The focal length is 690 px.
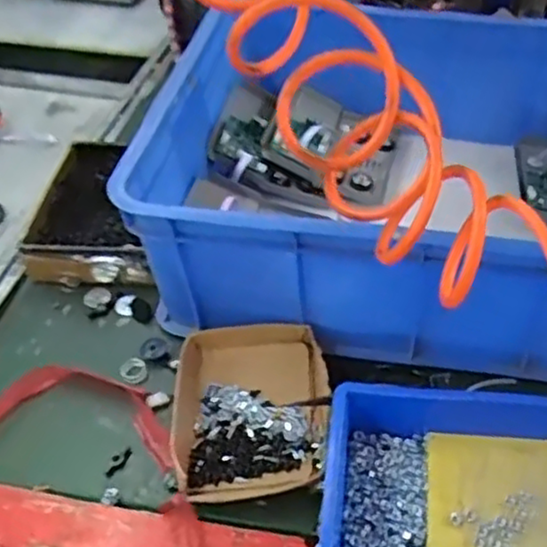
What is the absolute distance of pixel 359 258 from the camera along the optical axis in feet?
2.089

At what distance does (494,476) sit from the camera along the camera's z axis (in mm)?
606

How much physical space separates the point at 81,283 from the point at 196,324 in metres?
0.163

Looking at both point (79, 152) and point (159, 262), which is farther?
point (79, 152)

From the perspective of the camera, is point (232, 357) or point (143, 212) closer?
point (143, 212)

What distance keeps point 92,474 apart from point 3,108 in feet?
2.068

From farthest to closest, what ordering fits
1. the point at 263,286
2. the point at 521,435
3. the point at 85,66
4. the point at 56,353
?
1. the point at 85,66
2. the point at 56,353
3. the point at 263,286
4. the point at 521,435

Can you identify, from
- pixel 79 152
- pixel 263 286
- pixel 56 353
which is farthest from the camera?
pixel 79 152

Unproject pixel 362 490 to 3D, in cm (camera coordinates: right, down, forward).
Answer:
(8.3, 20.1, 62.6)

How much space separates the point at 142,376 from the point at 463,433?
0.342 meters

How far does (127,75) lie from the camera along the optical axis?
45.71 inches

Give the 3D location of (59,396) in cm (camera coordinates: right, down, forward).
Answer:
(-22.0, 12.9, 73.9)

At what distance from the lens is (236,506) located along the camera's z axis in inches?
24.97

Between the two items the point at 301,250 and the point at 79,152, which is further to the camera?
the point at 79,152

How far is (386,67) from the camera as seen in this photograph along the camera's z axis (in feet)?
1.382

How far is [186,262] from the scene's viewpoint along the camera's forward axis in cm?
69.8

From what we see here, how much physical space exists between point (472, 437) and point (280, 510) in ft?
0.635

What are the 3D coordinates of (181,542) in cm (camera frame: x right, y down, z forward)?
(-8.0, 23.8, 61.2)

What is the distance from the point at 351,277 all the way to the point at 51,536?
0.359 metres

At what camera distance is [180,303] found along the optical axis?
0.758m

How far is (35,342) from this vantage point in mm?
789

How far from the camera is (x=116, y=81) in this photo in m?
1.157

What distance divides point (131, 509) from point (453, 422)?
1.018 ft
